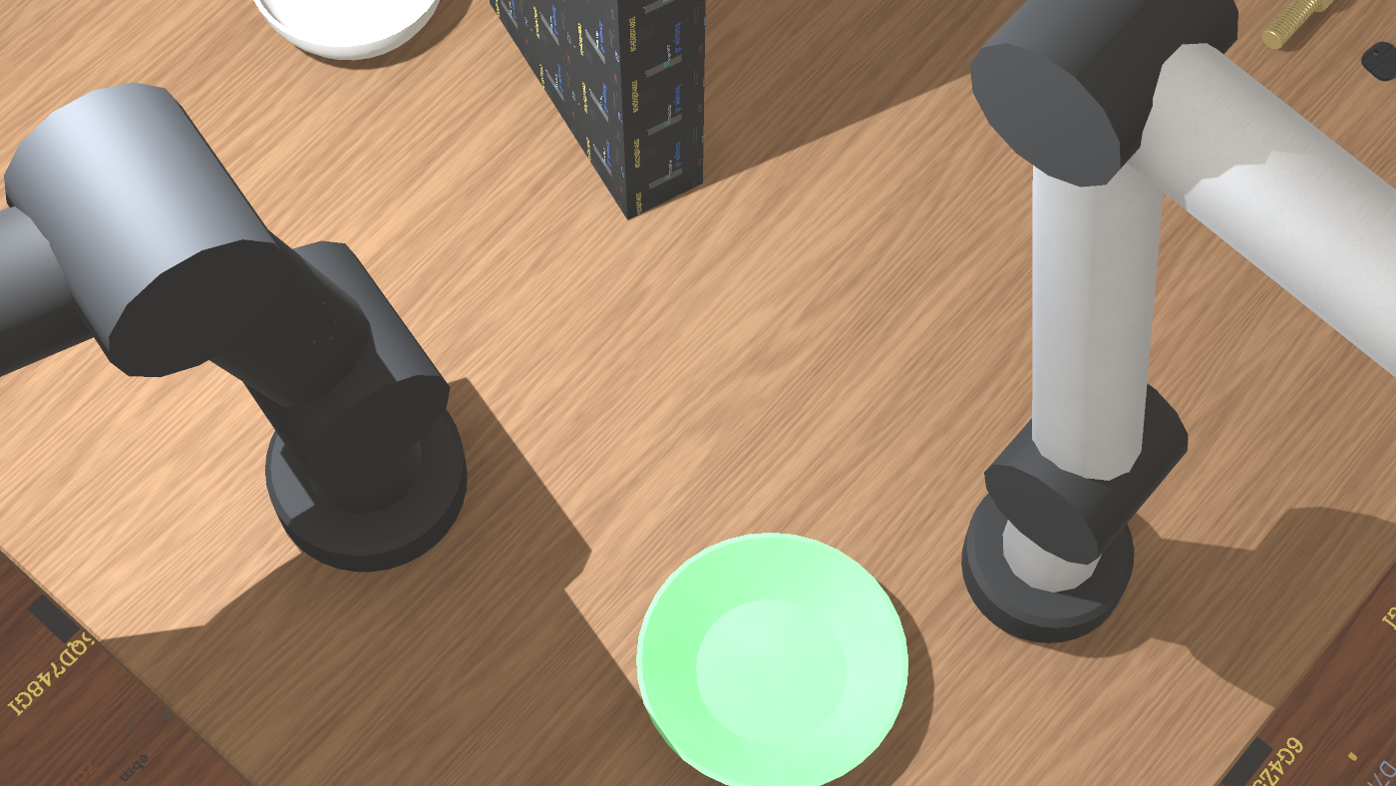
**Question:** From where this photo was taken, how far away is the plate @ (772, 661)? Give it in m. A rough figure will do. Leave out the unit.
**Answer:** 1.3

**Question:** Compare the depth of the bolt @ (1291, 21) and point (649, 715); which is closer to the camera?
**Answer:** point (649, 715)

**Question:** Can you tell how far point (29, 485) is from the camera? Give it in m. A rough figure will do. Leave out the unit.
**Answer:** 1.3

**Question:** In this picture, how far from the camera is point (695, 180)? Give it in m. A rough figure will do. Leave out the unit.
**Answer:** 1.4

**Question:** Between point (649, 715) and point (652, 30), how far is it? Give it in m. A rough figure will do. Leave out the unit.
**Answer:** 0.4

**Question:** Ranking point (1128, 429) and point (1005, 153) by distance from the camera, which comes out farther?
**Answer:** point (1005, 153)

